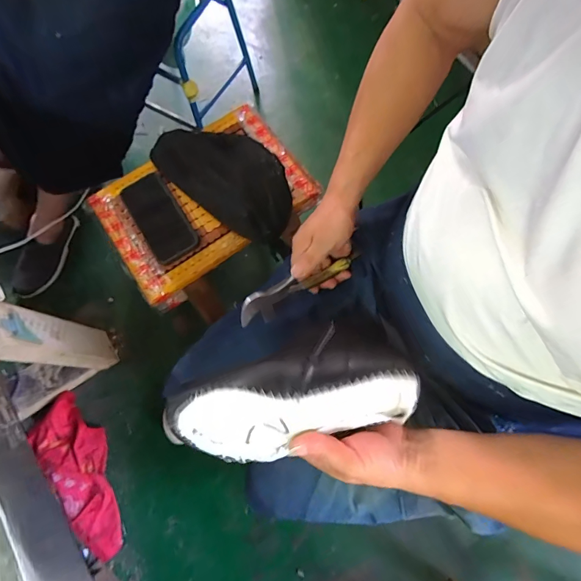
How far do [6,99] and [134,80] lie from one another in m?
0.257

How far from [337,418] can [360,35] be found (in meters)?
1.422

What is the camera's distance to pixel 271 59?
1.396 meters

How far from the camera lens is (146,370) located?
1.062m

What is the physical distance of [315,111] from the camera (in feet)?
4.246

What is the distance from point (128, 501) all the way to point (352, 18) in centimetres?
170.9

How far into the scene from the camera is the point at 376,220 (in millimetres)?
514

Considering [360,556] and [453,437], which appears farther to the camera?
[360,556]

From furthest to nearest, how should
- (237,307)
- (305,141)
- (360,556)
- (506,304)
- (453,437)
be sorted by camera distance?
(305,141)
(360,556)
(237,307)
(453,437)
(506,304)

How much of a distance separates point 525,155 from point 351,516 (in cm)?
47.2

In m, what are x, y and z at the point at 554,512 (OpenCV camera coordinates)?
(0.221, 0.186, 0.306)

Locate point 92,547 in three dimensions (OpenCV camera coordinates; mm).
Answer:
(-495, 643, 915)

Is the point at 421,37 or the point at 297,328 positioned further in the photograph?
the point at 297,328

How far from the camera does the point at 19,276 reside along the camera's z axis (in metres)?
1.045

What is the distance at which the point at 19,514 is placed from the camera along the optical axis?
1.062ft

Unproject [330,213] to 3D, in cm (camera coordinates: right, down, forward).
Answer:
(4.8, -9.4, 44.4)

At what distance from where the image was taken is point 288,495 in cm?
50.8

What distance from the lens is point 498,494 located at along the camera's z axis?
1.069 feet

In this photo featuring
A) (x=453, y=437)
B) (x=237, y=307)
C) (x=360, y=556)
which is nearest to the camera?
(x=453, y=437)

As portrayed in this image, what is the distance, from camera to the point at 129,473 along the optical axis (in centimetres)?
97.3

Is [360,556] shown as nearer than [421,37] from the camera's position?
No

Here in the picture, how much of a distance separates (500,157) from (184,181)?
456 mm

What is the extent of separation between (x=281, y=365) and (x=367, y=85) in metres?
0.330
